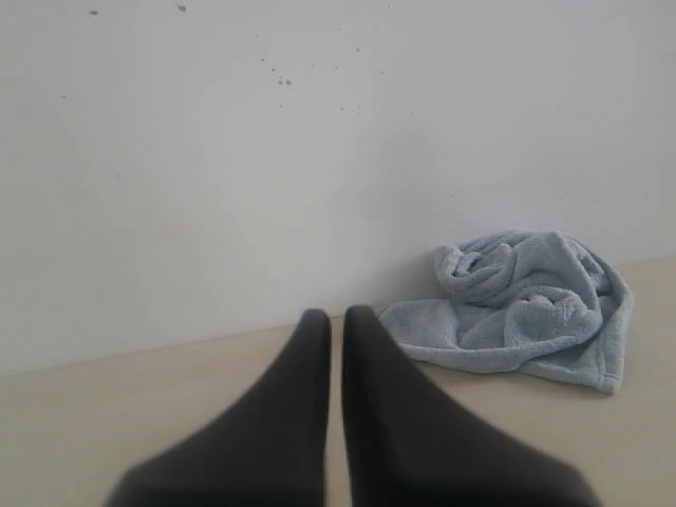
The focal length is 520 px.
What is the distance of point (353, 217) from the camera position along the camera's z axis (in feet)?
2.23

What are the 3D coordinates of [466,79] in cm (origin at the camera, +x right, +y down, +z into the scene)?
(16.2, -18.7, 65.1)

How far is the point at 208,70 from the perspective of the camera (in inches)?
24.10

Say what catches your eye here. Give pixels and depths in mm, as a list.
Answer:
- towel [529, 307]: 553 mm

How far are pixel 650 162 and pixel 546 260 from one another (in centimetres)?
25.8

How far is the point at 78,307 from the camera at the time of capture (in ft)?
2.17

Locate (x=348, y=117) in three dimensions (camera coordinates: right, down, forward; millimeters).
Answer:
(15, -139, 646)

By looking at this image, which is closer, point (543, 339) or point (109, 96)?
point (543, 339)

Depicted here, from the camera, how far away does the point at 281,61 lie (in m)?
0.62

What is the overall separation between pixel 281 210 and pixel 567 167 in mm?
385

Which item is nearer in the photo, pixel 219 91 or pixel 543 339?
pixel 543 339

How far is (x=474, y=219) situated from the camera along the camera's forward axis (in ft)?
2.30

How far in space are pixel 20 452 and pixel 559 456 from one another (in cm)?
49.5

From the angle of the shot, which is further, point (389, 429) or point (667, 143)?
point (667, 143)

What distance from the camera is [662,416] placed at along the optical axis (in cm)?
44.8

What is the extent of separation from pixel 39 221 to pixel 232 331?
270 millimetres

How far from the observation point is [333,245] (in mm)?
684

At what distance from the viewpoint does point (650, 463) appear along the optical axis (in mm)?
401
